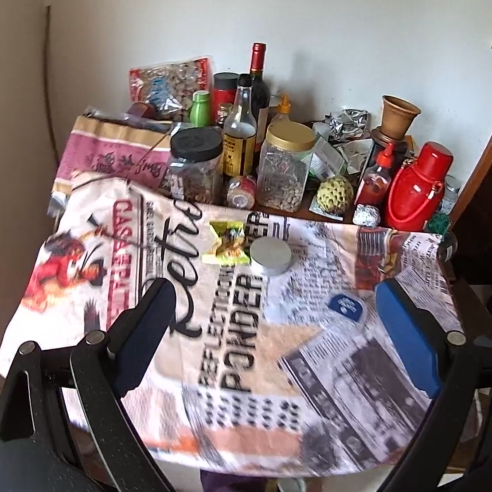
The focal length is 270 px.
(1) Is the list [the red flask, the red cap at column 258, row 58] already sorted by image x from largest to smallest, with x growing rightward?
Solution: yes
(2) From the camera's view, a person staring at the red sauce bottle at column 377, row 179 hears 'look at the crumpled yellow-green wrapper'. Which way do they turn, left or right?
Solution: left
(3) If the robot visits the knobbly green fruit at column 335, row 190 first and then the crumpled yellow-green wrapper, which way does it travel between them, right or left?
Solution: left
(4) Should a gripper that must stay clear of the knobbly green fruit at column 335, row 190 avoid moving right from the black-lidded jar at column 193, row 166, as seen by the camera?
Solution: yes
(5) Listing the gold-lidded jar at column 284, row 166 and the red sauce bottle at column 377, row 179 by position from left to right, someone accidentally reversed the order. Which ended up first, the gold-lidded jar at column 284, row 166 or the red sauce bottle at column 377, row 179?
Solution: the red sauce bottle
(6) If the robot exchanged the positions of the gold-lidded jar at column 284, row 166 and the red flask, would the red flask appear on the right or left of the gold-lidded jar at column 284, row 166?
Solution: left
